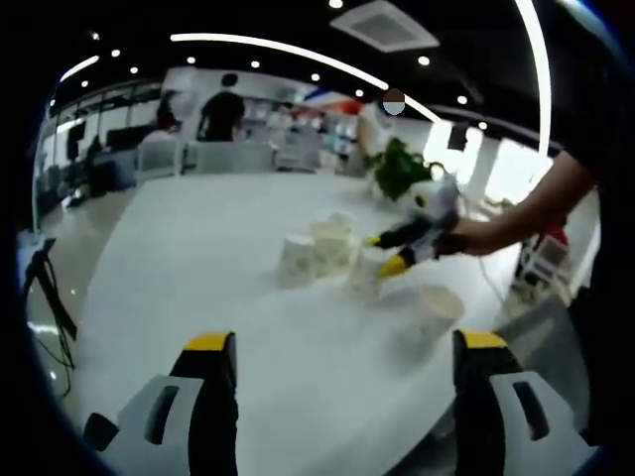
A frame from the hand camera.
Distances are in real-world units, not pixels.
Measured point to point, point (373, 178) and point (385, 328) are 780 mm apart.
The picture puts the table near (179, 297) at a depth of 258 mm.
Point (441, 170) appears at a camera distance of 810 mm.
